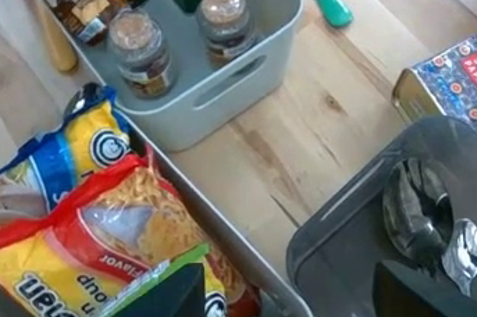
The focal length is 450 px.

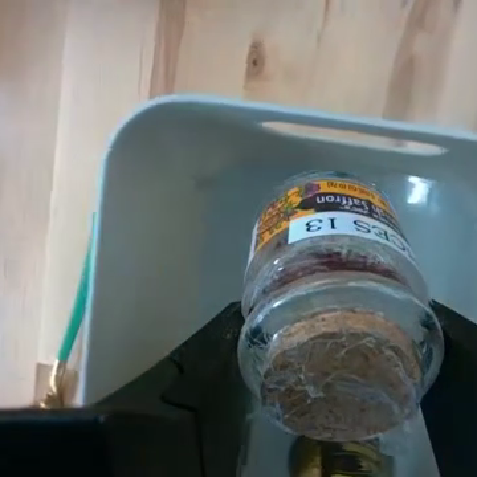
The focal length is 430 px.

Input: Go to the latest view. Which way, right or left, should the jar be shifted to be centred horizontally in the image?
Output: left
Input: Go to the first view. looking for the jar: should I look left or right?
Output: left
